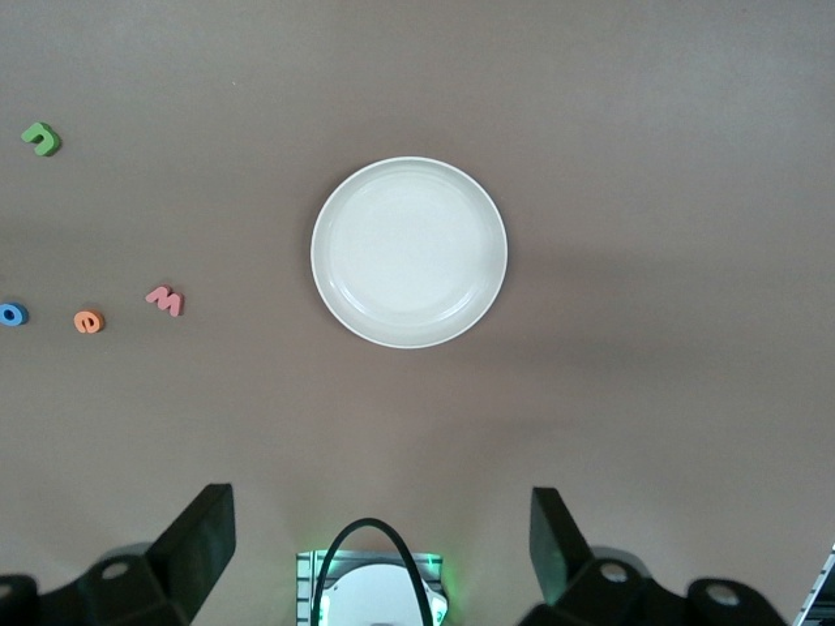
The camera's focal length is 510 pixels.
> lateral offset of the plate seen at 410,240 from the gripper fingers (cm)?
0.4 cm to the right.
> Along the approach vector, what's the offset from the TCP to the plate seen at 410,240 (cm)?
37.3 cm.
> How much do I need to move up or down, in my own frame, to center the gripper on the plate seen at 410,240 (cm)?
9.4 cm up.
